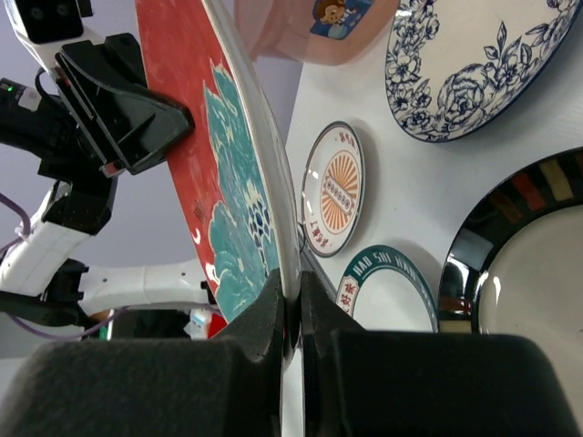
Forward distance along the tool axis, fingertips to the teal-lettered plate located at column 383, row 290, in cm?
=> The forward distance from the fingertips along the gripper's axis to the teal-lettered plate located at column 383, row 290 is 13.1 centimetres.
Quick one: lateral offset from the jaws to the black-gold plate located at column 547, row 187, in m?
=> Compared with the fingertips, the black-gold plate located at column 547, row 187 sits off to the side by 0.164 metres to the right.
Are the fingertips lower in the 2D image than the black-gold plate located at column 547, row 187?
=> Yes.
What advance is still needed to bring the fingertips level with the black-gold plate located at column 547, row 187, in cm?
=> The axial distance from the jaws to the black-gold plate located at column 547, row 187 is 8.4 centimetres.
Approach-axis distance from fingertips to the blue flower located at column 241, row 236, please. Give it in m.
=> The remaining forward travel before the fingers are even with the blue flower located at column 241, row 236 is 0.041 metres.
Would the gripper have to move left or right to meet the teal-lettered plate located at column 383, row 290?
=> With the gripper as reference, the teal-lettered plate located at column 383, row 290 sits to the right.
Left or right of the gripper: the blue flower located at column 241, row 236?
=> For alignment with the blue flower located at column 241, row 236, the direction of travel is left.
